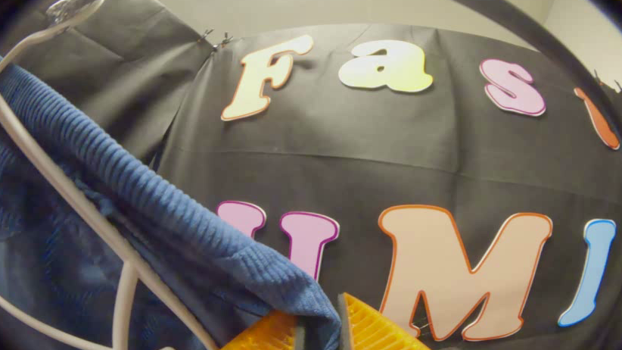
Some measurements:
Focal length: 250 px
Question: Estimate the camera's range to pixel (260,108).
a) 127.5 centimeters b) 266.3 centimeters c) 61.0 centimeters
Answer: c)

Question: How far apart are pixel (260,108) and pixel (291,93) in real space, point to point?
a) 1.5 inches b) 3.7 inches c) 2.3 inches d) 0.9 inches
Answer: b)

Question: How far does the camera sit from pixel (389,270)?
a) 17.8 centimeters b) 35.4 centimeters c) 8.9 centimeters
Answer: b)

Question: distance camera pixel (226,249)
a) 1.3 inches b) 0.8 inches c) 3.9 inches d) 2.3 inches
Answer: c)

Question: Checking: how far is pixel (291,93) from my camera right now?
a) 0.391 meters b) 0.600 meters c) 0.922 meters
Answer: b)

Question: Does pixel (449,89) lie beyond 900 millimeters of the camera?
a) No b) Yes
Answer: a)

